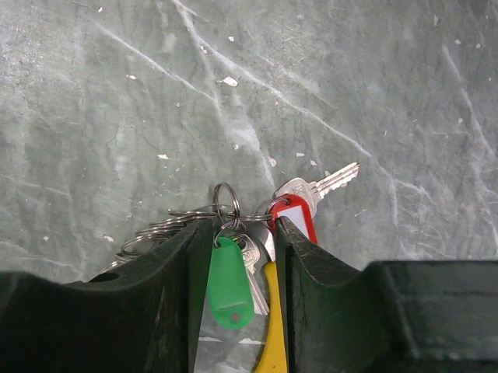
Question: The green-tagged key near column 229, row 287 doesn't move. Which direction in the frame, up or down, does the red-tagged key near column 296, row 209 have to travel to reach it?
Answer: Down.

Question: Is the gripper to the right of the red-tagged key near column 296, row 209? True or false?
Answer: False.

